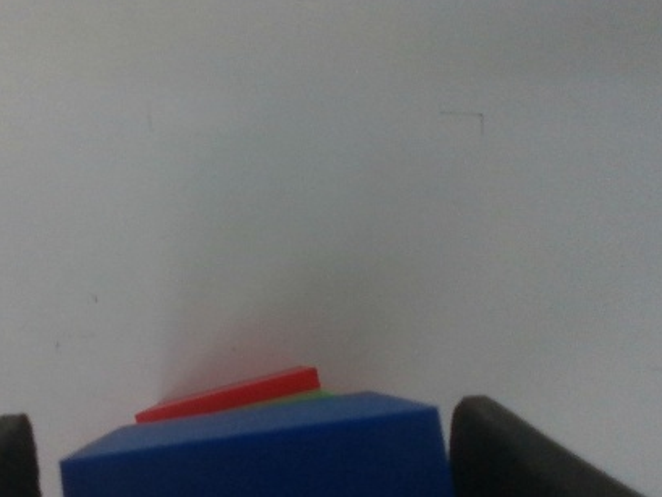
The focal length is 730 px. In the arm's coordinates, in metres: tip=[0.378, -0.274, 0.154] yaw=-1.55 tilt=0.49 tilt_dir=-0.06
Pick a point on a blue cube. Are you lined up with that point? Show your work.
Blue cube: pixel (254, 484)
Going straight down, the gripper lands at: (253, 464)
Offset right in the picture ≈ -0.002 m
Offset up in the picture ≈ 0.000 m
Picture right, in the arm's axes = (cos(yaw), sin(yaw)) = (cos(-1.55), sin(-1.55)) = (0.021, -1.000)
Picture up, in the arm's axes = (-sin(yaw), cos(yaw)) = (1.000, 0.021)
Move = offset right × picture right + offset up × picture up = -0.002 × (0.021, -1.000) + 0.000 × (1.000, 0.021) = (0.000, 0.002) m
New position = tip + move = (0.378, -0.274) + (0.000, 0.002) = (0.378, -0.272) m
Distance to move = √(0.000² + 0.002²) = 0.002 m
Lined up (within 0.02 m)? 0.002 < 0.02, so yes
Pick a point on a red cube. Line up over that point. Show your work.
Red cube: pixel (230, 394)
Going straight down, the gripper lands at: (253, 464)
Offset right in the picture ≈ 0.000 m
Offset up in the picture ≈ 0.007 m
Picture right, in the arm's axes = (cos(yaw), sin(yaw)) = (cos(-1.55), sin(-1.55)) = (0.021, -1.000)
Picture up, in the arm's axes = (-sin(yaw), cos(yaw)) = (1.000, 0.021)
Move = offset right × picture right + offset up × picture up = 0.000 × (0.021, -1.000) + 0.007 × (1.000, 0.021) = (0.007, 0.000) m
New position = tip + move = (0.378, -0.274) + (0.007, 0.000) = (0.385, -0.274) m
Distance to move = √(0.007² + 0.000²) = 0.007 m
Lined up before the move (within 0.02 m)? 0.007 < 0.02, so yes
